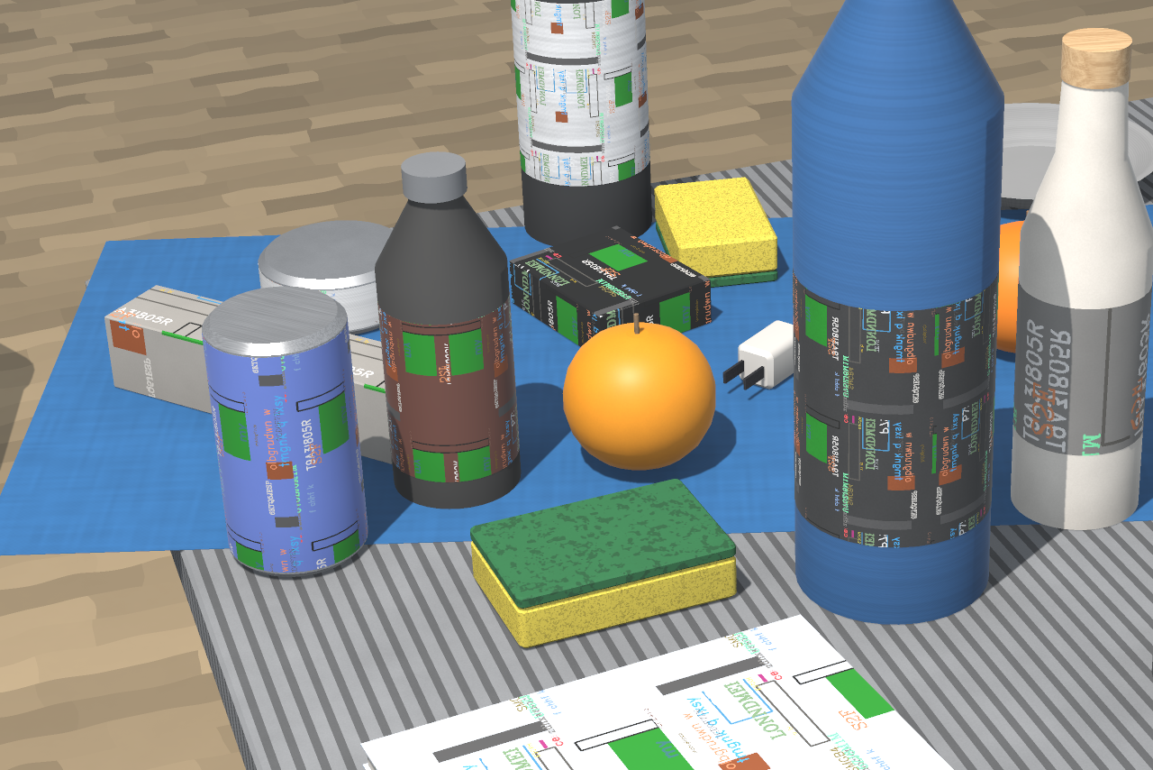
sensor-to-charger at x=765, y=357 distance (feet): 4
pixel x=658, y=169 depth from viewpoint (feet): 10
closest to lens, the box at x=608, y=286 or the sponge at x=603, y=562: sponge
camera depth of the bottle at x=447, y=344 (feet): 4
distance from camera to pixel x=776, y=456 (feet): 4
